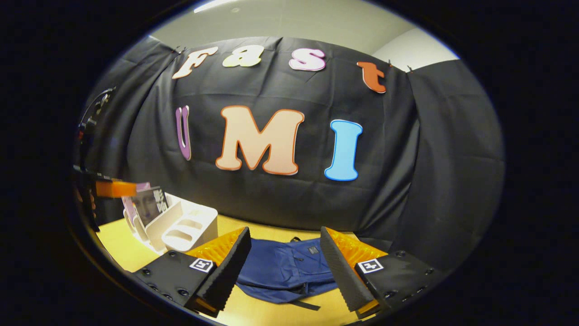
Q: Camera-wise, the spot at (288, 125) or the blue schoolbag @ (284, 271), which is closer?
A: I'd say the blue schoolbag @ (284, 271).
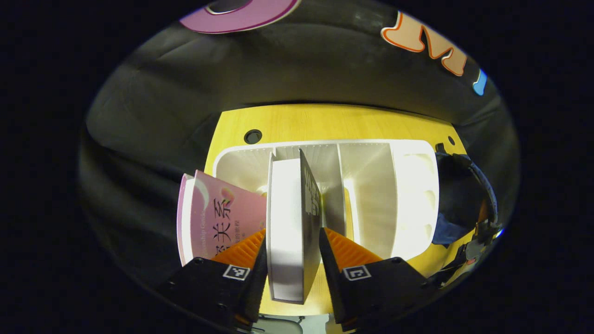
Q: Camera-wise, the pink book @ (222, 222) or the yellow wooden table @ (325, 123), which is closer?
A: I'd say the pink book.
